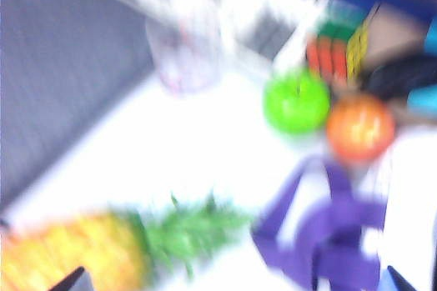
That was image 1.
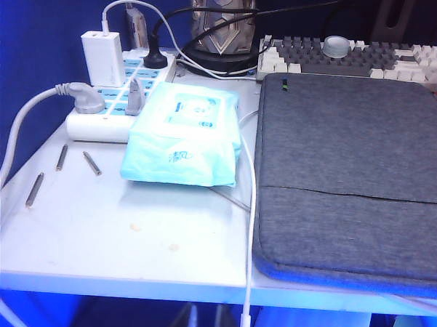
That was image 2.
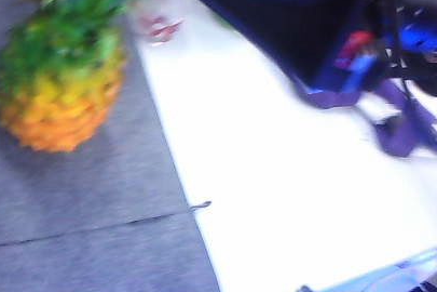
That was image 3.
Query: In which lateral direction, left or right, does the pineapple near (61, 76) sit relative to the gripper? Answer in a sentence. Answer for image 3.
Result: With the gripper as reference, the pineapple near (61, 76) sits to the left.
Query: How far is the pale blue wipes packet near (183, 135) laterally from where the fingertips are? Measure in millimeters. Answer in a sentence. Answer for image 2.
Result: Relative to the jaws, the side-to-side position of the pale blue wipes packet near (183, 135) is 52 mm to the left.
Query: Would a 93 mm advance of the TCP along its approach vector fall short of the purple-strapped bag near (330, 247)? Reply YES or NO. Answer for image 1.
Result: YES.
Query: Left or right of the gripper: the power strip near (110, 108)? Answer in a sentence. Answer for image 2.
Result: Horizontally, the power strip near (110, 108) is offset from the gripper to the left.
